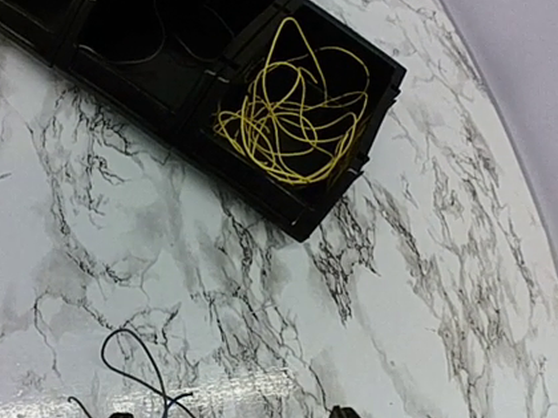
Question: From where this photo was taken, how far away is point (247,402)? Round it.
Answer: ~30 cm

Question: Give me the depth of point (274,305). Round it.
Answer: ~34 cm

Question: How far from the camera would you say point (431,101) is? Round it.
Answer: ~52 cm

